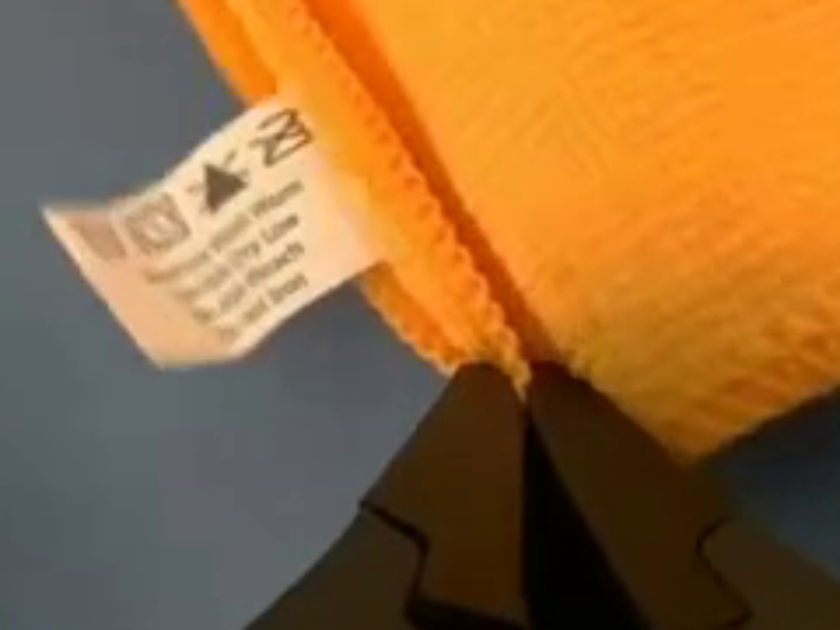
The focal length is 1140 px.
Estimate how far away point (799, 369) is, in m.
0.097
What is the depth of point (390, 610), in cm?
6.1
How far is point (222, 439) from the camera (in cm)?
14.0
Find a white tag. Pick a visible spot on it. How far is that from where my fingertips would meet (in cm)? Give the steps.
Where the fingertips would meet: pixel (502, 418), depth ≈ 10.9 cm
White tag: pixel (201, 229), depth ≈ 11.9 cm
Forward = object depth - fingertip depth = 11.9 - 10.9 = 1.0 cm
Right of the fingertips ≈ -3.1 cm
Down from the fingertips ≈ -1.8 cm
Total distance = √(forward² + right² + down²) = √(1.0² + (-3.1)² + (-1.8)²) = 3.7 cm
